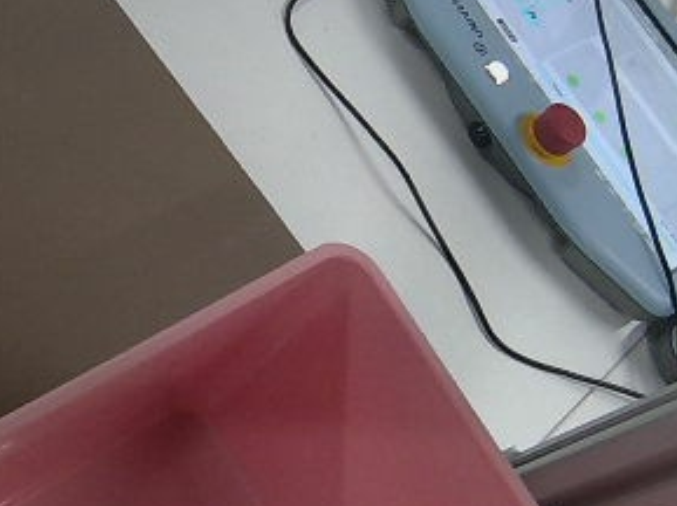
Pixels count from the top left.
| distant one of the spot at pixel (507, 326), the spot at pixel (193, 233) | The spot at pixel (507, 326) |
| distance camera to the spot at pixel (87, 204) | 382 millimetres |
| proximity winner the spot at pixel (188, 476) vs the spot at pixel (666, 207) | The spot at pixel (188, 476) |
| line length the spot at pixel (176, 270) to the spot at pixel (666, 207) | 409 millimetres |
